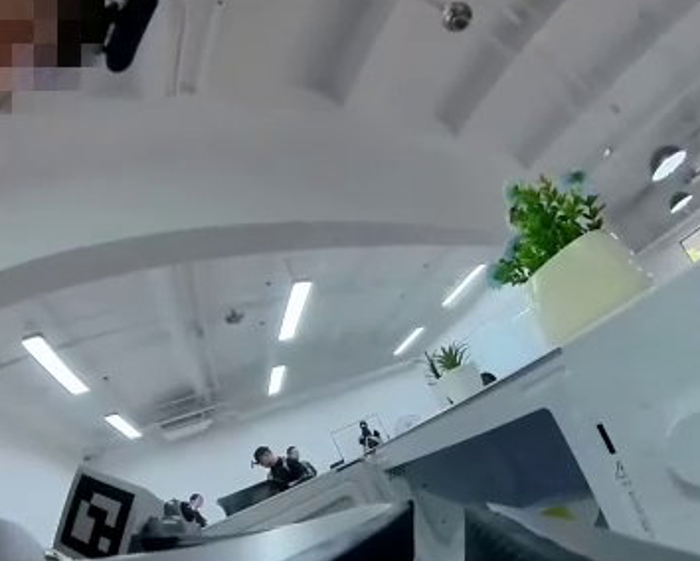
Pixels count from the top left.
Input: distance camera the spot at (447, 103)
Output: 2.86 meters
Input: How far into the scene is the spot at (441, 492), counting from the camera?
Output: 0.36 meters
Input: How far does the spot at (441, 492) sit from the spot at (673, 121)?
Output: 5.63 meters
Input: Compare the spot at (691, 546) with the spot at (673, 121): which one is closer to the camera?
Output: the spot at (691, 546)
